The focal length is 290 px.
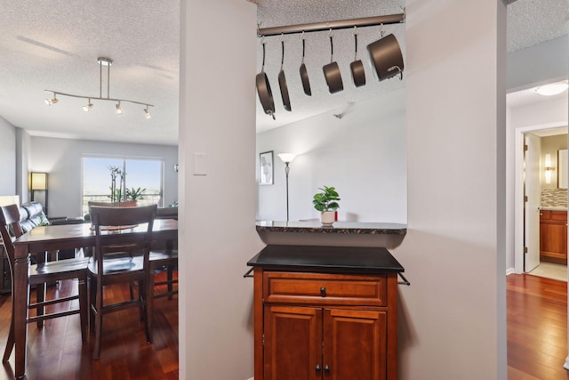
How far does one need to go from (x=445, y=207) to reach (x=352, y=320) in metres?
0.71

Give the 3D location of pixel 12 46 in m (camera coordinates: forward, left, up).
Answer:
(2.33, 2.21, 1.17)

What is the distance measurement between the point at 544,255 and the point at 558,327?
9.88 ft

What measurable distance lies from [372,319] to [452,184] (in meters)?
0.74

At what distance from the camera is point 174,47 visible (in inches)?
93.8

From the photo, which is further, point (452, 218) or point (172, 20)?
point (172, 20)

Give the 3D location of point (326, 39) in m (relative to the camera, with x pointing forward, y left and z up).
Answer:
(2.28, -0.34, 1.20)

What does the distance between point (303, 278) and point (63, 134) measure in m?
7.03

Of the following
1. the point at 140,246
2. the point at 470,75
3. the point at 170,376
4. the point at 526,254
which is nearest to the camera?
the point at 470,75

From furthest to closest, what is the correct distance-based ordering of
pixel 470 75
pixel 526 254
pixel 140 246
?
1. pixel 526 254
2. pixel 140 246
3. pixel 470 75

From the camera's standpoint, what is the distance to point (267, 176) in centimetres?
584

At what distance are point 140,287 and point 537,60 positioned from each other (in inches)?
149

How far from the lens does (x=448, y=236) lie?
4.58ft

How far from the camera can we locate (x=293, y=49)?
242cm

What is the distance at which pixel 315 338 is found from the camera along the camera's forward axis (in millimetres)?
1275

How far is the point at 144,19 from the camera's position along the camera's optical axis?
1.97 m

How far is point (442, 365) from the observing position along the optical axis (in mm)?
1408

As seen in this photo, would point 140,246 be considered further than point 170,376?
Yes

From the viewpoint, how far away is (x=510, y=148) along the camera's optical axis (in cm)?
403

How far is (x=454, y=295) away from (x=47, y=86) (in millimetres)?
4257

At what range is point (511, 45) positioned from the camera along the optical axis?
2344 mm

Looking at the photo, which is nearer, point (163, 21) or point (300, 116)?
point (163, 21)

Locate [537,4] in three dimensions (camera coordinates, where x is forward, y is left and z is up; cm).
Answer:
(182, -161, 118)
